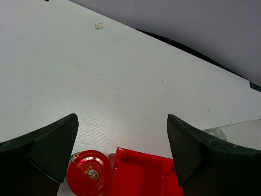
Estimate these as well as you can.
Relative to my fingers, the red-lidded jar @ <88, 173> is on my left.
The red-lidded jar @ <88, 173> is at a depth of 0.233 meters.
